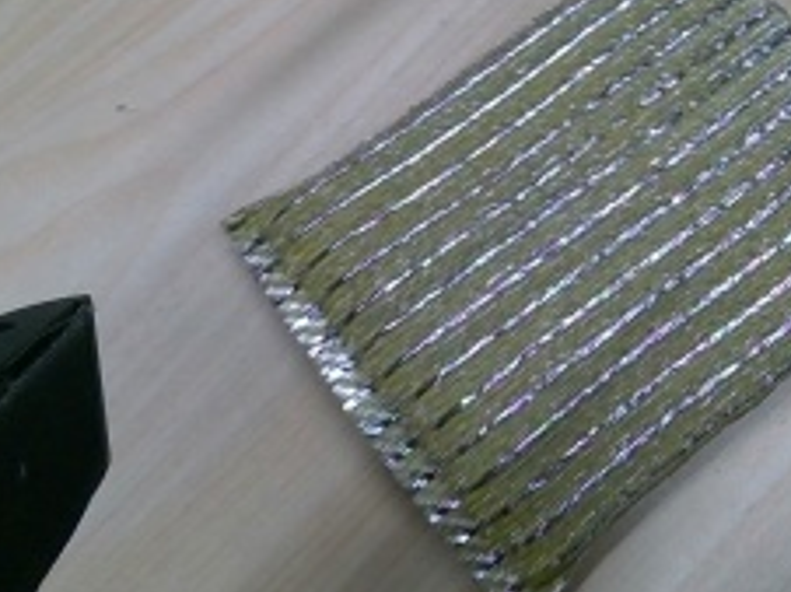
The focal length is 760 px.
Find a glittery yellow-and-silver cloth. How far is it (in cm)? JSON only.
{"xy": [593, 246], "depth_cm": 15.8}
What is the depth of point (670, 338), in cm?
15.2
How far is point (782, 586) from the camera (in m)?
0.143
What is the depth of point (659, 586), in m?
0.144
